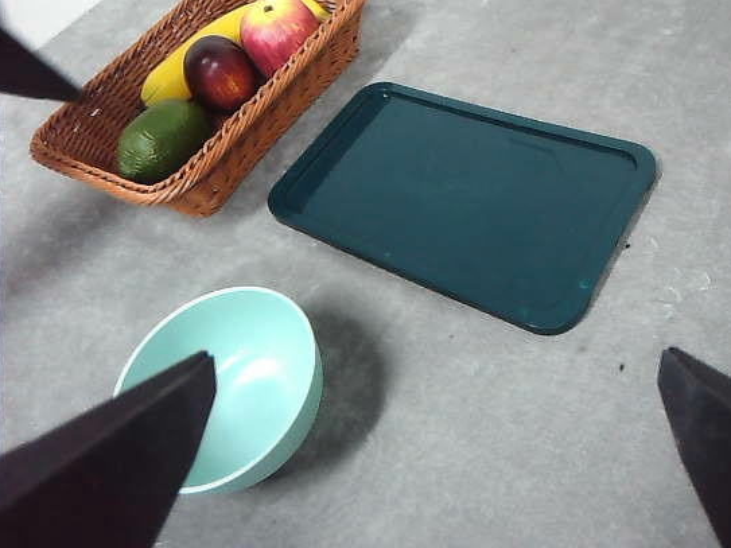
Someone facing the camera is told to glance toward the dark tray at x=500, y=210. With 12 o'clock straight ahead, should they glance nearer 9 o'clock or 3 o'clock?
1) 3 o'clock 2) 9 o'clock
2)
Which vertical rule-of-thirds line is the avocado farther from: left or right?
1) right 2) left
1)
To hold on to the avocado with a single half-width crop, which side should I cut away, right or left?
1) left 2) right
2)
